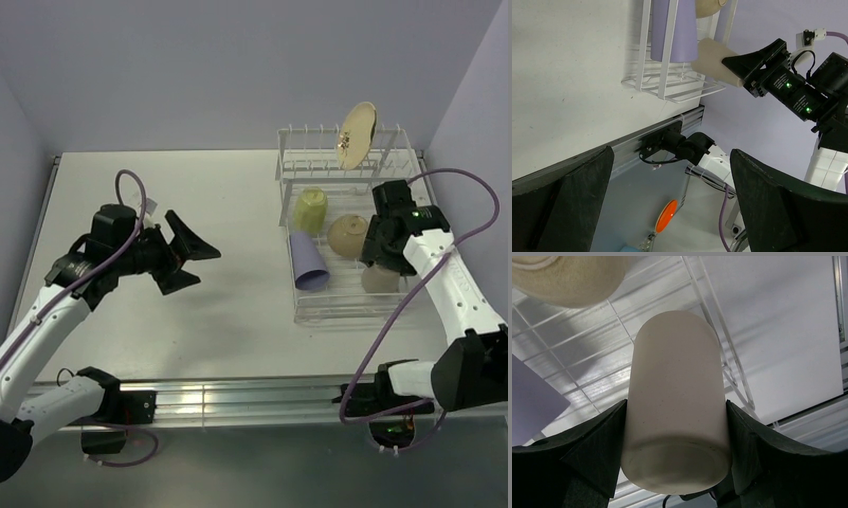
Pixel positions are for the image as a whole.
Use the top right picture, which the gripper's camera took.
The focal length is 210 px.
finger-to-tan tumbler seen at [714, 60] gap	14.4 inches
